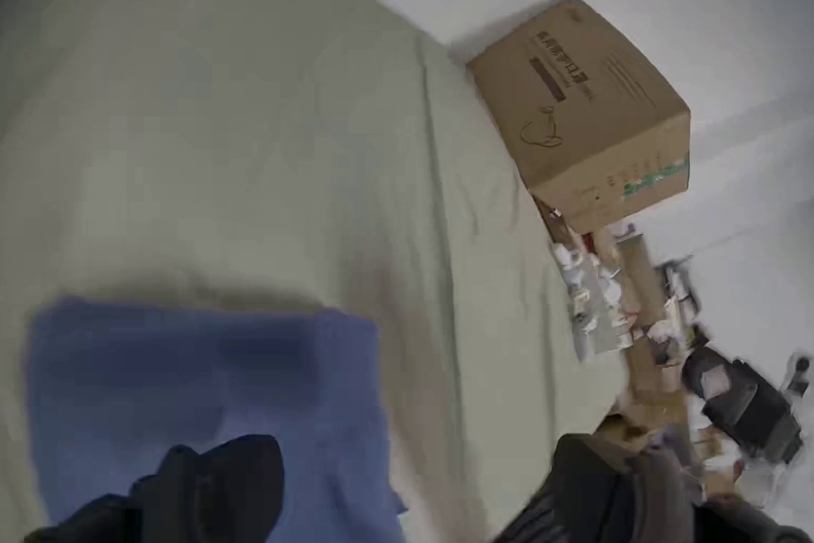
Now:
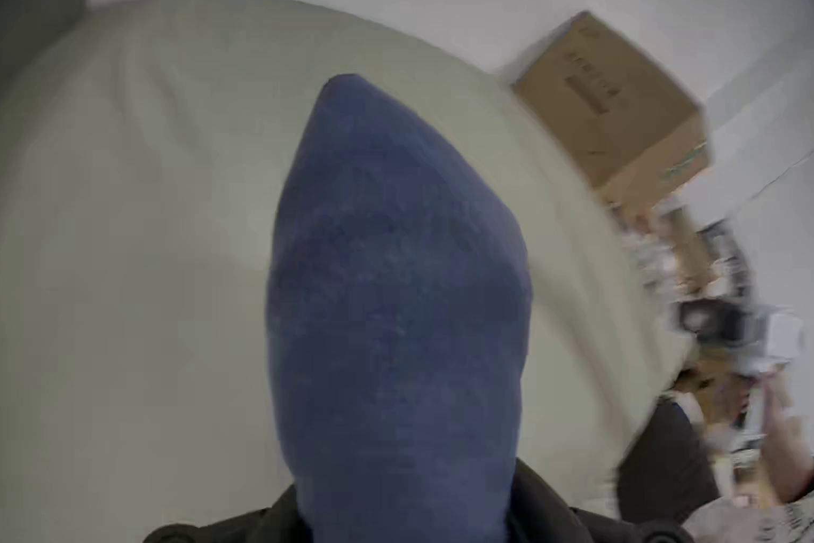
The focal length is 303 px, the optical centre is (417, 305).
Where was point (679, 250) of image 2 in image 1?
[624, 280]
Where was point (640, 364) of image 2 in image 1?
[519, 437]
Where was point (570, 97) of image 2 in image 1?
[527, 80]
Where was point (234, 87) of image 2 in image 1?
out of view
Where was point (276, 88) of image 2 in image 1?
out of view
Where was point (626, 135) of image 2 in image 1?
[584, 128]
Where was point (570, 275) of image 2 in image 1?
[393, 274]
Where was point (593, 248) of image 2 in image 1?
[484, 247]
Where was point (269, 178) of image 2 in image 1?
out of view
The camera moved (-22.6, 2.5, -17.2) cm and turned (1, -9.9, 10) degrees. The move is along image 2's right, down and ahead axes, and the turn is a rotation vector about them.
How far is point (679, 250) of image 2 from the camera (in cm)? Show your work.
Same point in image 1: (624, 280)
Lens distortion: too large to triangulate
Estimated depth ~ 136.7 cm
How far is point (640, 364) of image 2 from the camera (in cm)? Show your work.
Same point in image 1: (519, 437)
Lens distortion: too large to triangulate
Estimated depth ~ 48.6 cm
